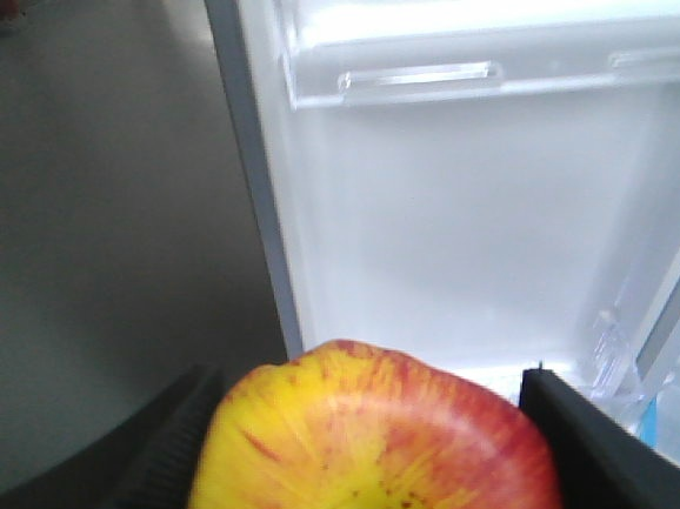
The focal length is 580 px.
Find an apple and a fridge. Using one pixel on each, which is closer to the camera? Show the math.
Apple: at (351, 453), depth: about 8.6 cm
Fridge: at (500, 188), depth: about 44.5 cm
Compare the depths: 8.6 < 44.5
Closer to the camera: apple
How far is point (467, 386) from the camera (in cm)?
9.7
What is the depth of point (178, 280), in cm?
147.9
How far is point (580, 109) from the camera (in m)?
0.402
